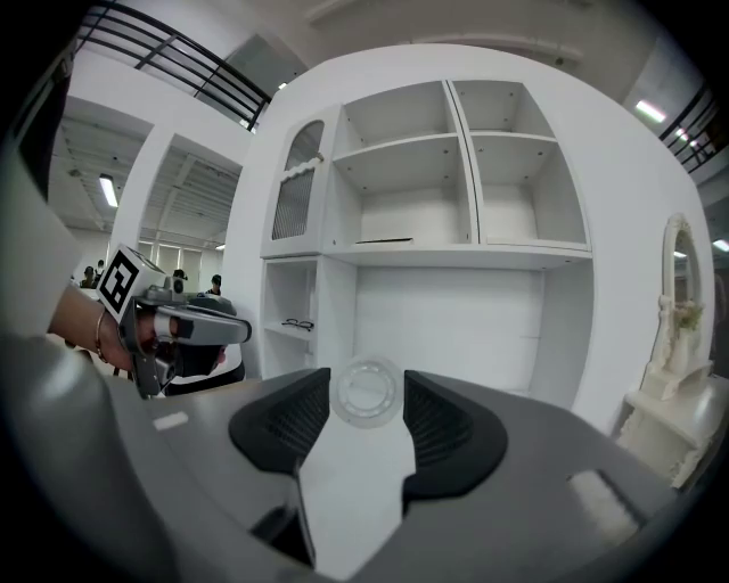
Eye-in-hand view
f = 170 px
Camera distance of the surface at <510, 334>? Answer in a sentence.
By my estimate, the surface at <510, 334> is 48 cm from the camera.

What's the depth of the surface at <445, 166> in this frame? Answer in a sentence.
The z-distance from the camera to the surface at <445, 166> is 47 cm.

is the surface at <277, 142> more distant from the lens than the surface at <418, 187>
Yes

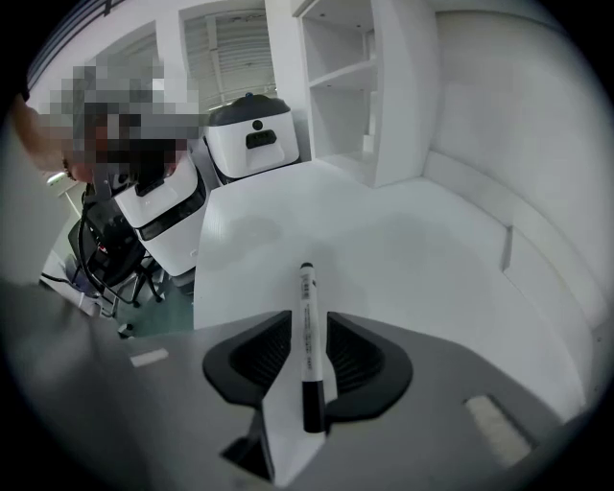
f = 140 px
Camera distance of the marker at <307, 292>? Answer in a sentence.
By my estimate, the marker at <307, 292> is 12 cm from the camera.

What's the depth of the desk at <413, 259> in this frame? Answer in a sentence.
The z-distance from the camera to the desk at <413, 259> is 17 cm.

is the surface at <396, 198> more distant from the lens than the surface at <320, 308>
Yes

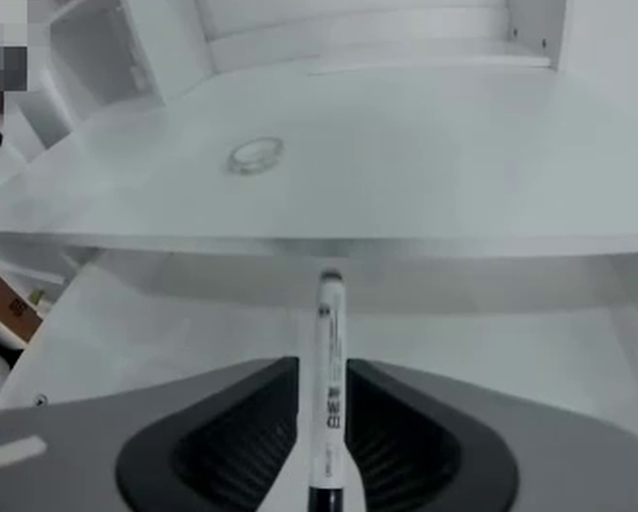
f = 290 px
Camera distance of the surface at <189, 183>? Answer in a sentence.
By my estimate, the surface at <189, 183> is 23 cm from the camera.

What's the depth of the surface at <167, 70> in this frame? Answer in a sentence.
The z-distance from the camera to the surface at <167, 70> is 48 cm.

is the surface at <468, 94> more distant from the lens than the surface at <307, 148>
Yes

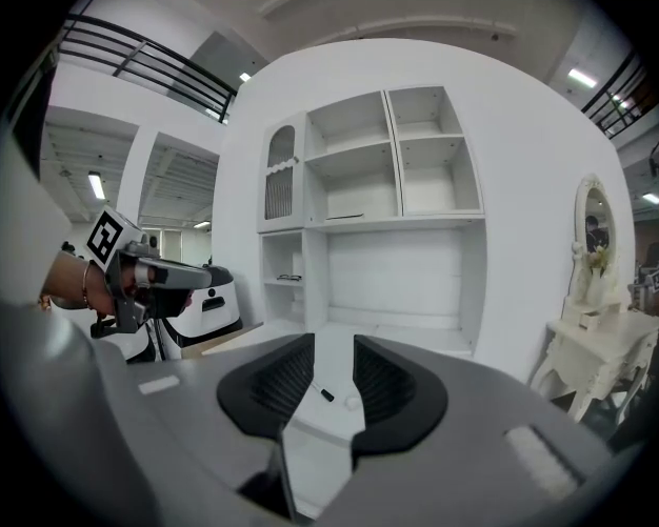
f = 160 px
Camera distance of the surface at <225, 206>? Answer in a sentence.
By my estimate, the surface at <225, 206> is 139 cm from the camera.

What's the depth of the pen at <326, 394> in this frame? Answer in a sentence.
The z-distance from the camera to the pen at <326, 394> is 37 cm.

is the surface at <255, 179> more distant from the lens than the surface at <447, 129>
Yes

